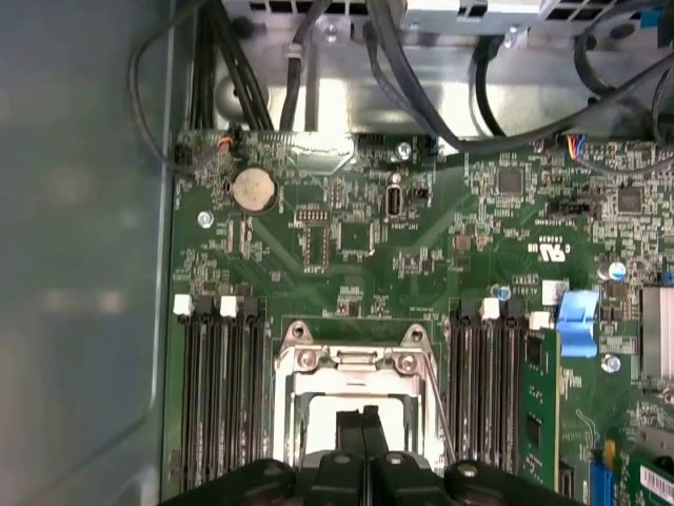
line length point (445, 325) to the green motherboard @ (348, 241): 6.1 cm
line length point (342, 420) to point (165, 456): 10.2 cm
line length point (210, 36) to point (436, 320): 18.6 cm
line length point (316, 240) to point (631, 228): 15.2 cm
